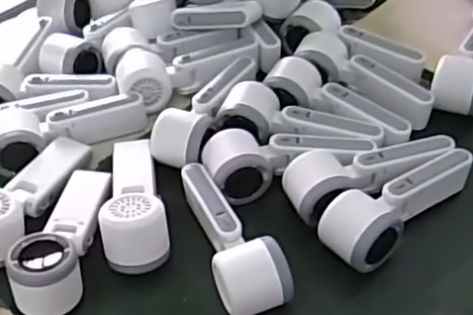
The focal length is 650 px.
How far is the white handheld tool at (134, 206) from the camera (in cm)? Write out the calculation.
Opposite edges: (120, 142), (141, 274)
Real size across the view ≈ 12.6 cm
Apparent size = √((141 - 120)² + (274 - 142)²) = 134 px
Depth = focal length · real size / apparent size = 650 · 12.6 / 134 = 61.1 cm
